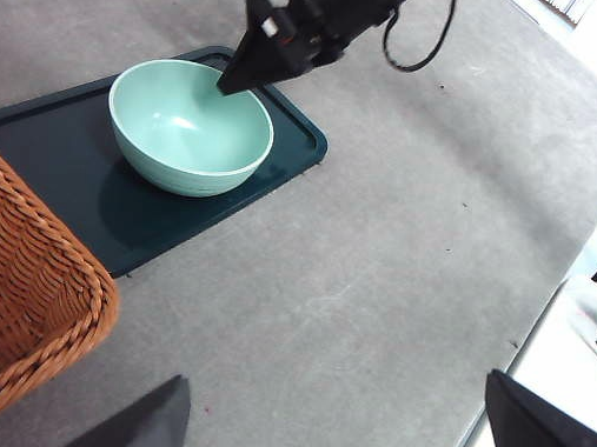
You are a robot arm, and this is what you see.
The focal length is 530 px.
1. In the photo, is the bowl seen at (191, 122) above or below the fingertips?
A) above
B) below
A
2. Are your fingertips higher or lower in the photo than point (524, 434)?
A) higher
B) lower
A
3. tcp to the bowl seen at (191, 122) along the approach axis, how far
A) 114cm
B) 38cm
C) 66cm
B
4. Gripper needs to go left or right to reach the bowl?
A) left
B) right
A
